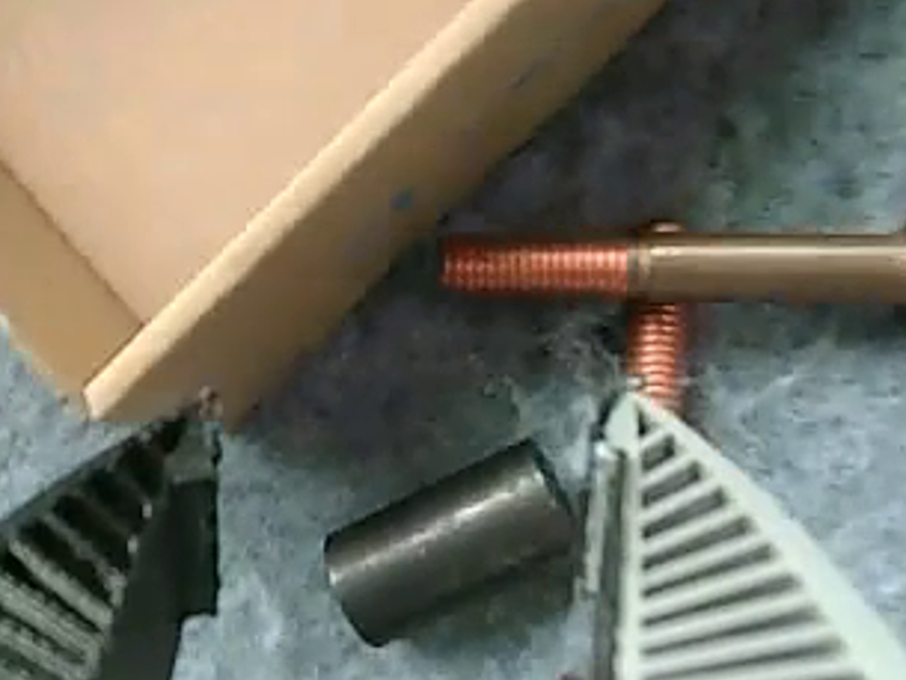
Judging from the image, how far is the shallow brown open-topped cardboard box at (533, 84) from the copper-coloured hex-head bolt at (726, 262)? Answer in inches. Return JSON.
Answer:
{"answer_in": 1.4}
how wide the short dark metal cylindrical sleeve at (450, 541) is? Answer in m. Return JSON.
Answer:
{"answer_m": 0.015}
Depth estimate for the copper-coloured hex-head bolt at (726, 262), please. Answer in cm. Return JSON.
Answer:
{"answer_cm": 18.7}
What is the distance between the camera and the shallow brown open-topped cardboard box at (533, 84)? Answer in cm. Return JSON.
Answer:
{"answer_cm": 18.9}
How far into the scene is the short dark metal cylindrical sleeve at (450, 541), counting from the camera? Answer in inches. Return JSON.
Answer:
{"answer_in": 7.4}
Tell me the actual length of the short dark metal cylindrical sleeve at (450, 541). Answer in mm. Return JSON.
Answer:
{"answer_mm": 36}
